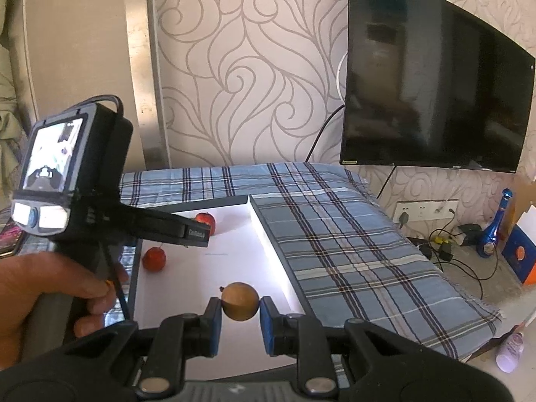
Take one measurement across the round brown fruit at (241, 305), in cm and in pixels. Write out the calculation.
True size ≈ 1.9 cm
Endpoints: (238, 282), (243, 321)
Apparent size = sqrt((243 - 238)^2 + (321 - 282)^2) = 39 px
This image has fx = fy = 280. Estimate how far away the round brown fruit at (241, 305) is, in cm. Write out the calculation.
Distance from the camera = focal length * true size / apparent size = 280 * 1.9 / 39 = 13.6 cm
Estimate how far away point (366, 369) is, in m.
0.062
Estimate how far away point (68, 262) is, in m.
0.142
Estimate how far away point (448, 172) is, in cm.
82.0
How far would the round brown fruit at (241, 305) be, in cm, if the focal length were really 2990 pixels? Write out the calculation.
Distance from the camera = focal length * true size / apparent size = 2990 * 1.9 / 39 = 145.7 cm
